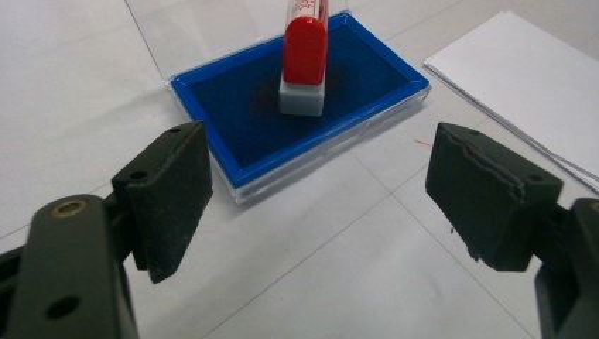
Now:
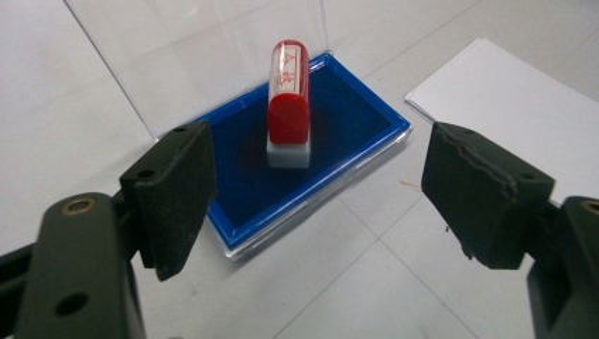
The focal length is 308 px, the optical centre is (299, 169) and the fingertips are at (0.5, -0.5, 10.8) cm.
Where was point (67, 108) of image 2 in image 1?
[78, 52]
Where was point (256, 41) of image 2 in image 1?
out of view
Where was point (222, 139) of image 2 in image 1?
[233, 85]
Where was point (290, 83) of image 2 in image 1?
[309, 9]
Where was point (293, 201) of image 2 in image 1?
[303, 146]
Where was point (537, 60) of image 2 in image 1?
[564, 34]
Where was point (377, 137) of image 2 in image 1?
[395, 93]
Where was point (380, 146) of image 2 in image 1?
[397, 102]
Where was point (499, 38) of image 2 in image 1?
[524, 12]
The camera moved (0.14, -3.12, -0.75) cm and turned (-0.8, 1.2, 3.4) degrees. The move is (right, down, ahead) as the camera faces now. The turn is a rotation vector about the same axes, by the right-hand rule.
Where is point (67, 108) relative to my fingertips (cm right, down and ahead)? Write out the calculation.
Match in image 1: (78, 52)
Lens distortion: small
With the camera's turn undone = (78, 52) rotated by (0.8, -1.2, -3.4) degrees = (60, 59)
Disparity in y = 59 - 108 = -49 px
Pixels from centre = 59 - 169 = -110 px
Depth = (focal length * move down - pixels from centre * move ahead) / disparity = (308 * (-3.12) - (-110) * (-0.75)) / (-49) = (-960.96 - 82.5) / (-49) = -1043.46 / (-49) = 21.3 cm
Right of the camera ~ -16.3 cm
Down from the camera ~ -4.3 cm
From the fingertips = (right, down, depth) - fingertips = (-16.3, -4.3, 21.3) - (0.5, -0.5, 10.8) = (-16.8, -3.8, 10.5) cm
If I closed now, would that point be between the fingertips? no
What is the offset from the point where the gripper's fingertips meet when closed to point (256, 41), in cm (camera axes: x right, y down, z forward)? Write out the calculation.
Match in image 1: out of view, so can't triangulate
Estimated depth ~ 22.7 cm
Right of the camera = (x - centre x) * depth / focal length = (256 - 299) * 22.7 / 308 = -3.2 cm
Down from the camera = (y - centre y) * depth / focal length = (41 - 169) * 22.7 / 308 = -9.4 cm
From the fingertips = (right, down, depth) - fingertips = (-3.2, -9.4, 22.7) - (0.5, -0.5, 10.8) = (-3.7, -8.9, 11.9) cm
If I closed now, would that point be between the fingertips? no
